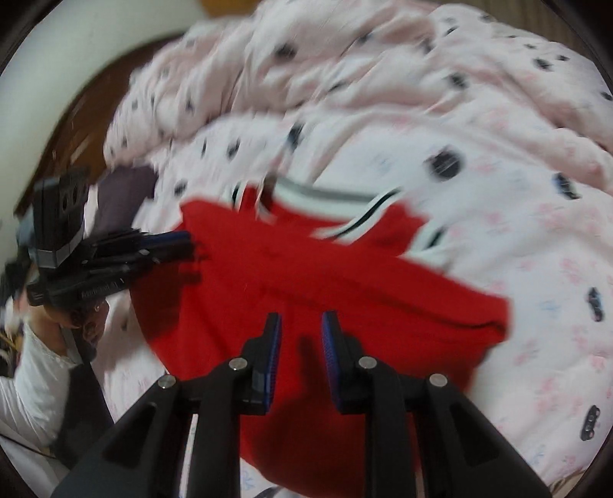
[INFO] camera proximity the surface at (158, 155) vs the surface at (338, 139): the surface at (338, 139)
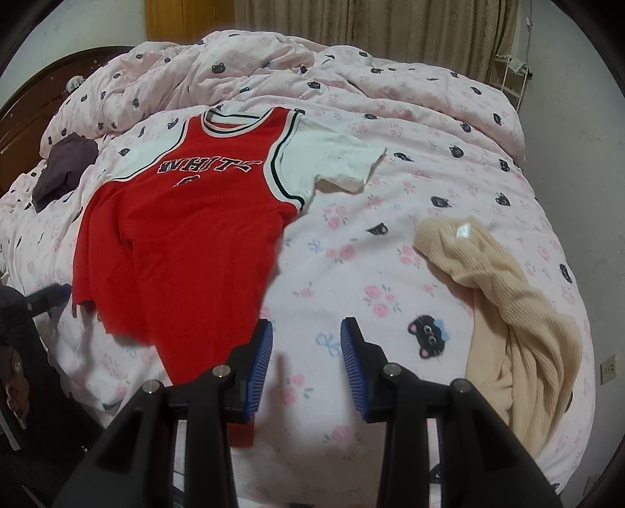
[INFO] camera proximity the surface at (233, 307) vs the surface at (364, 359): the surface at (364, 359)
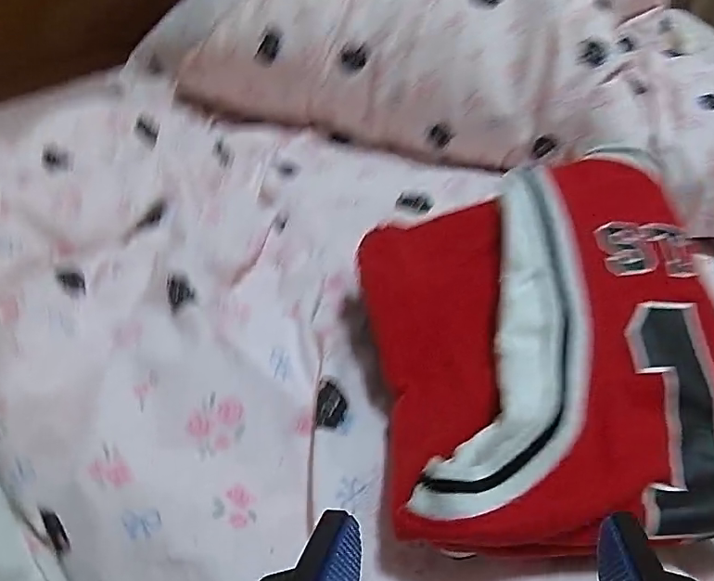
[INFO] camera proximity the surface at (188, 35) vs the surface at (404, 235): the surface at (404, 235)
